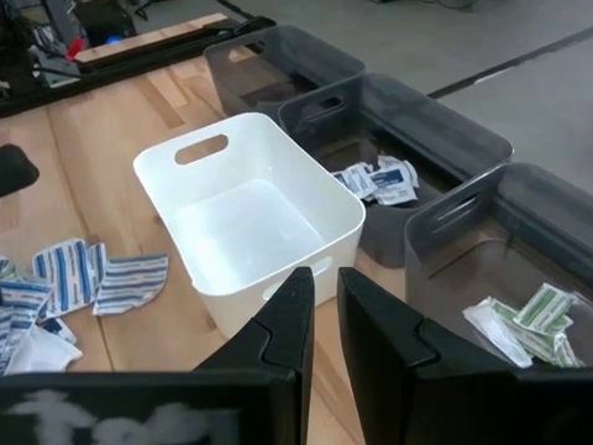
The surface at (565, 279) is at a depth of 33.0 centimetres.
distance from the surface at (289, 25) to the surface at (439, 179) is roughly 31.9 centimetres
Between the surface at (403, 279) and the surface at (439, 179), the one that lies farther from the camera is the surface at (439, 179).
The camera's distance to the surface at (581, 46) comes out to 258.1 centimetres.
The distance from the camera to the surface at (289, 25) is 56.7 centimetres.
Measured in 3D, the distance from the surface at (489, 297) to the surface at (403, 279) is 6.9 centimetres.
The surface at (200, 124) has a depth from the camera of 55.5 centimetres.
The vector from the surface at (200, 124) to the surface at (581, 46) has a length of 301.4 centimetres.
